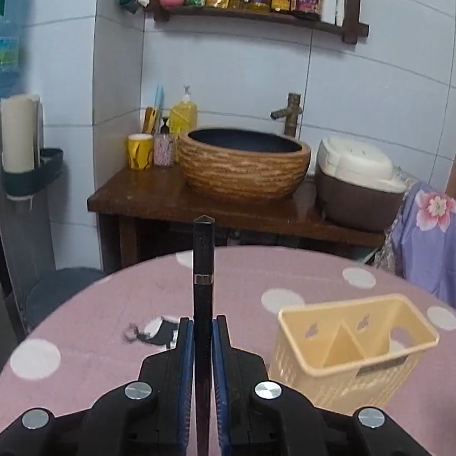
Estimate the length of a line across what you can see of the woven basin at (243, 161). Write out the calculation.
Physical size: about 34.6 cm
Edge pixels: (176, 157), (304, 174)
Apparent size = sqrt((304 - 176)^2 + (174 - 157)^2) = 129 px
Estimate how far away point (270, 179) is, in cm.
79.9
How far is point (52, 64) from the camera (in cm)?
72.5
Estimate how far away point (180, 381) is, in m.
0.086
